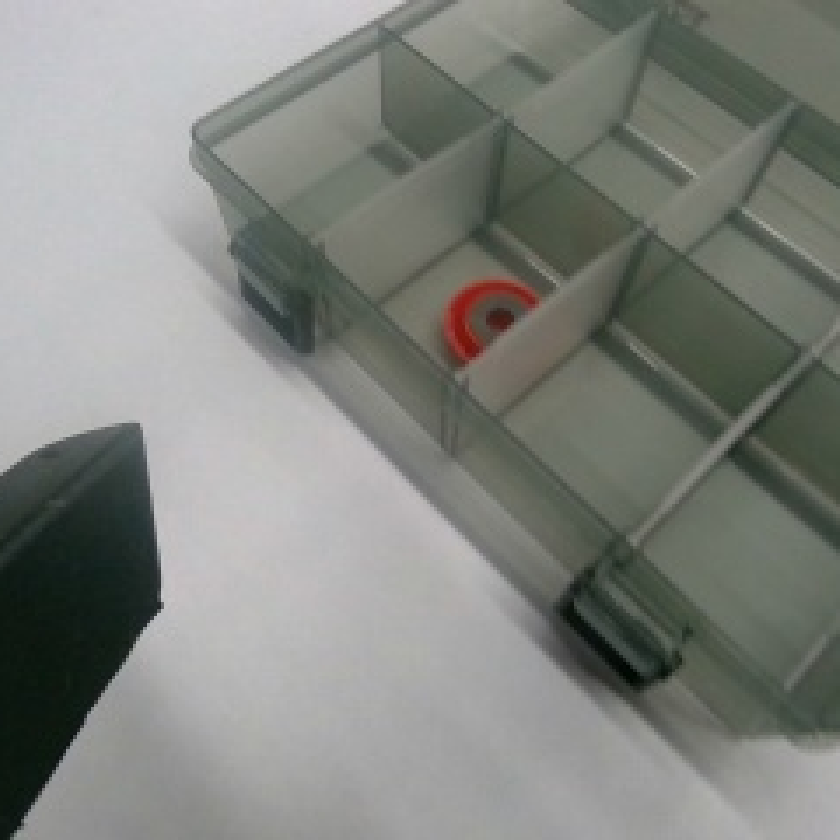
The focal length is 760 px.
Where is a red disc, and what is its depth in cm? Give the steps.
Pixel: (491, 302)
Edges: (448, 341), (517, 281)
Apparent size = √((517 − 448)² + (341 − 281)²) = 91 px
True size ≈ 2.6 cm
Distance = focal length × true size ÷ apparent size = 760 × 2.6 ÷ 91 = 21.7 cm
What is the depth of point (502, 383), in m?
0.185
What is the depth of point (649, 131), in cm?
25.1
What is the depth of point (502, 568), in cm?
18.7
